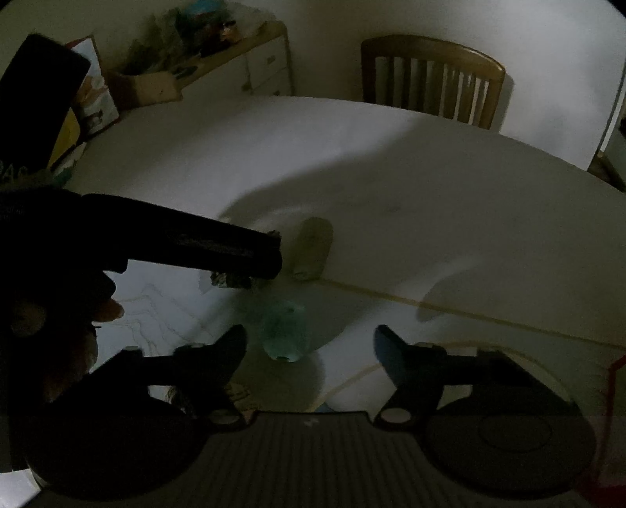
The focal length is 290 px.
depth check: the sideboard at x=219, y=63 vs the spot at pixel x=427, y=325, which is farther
the sideboard at x=219, y=63
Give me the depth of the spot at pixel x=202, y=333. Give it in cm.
19.3 centimeters
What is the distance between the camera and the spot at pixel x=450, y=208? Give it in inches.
9.7 inches
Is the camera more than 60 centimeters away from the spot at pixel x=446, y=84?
yes
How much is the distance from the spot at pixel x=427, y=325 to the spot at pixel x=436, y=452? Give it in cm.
15.2 centimeters
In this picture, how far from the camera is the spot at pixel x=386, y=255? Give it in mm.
220 millimeters
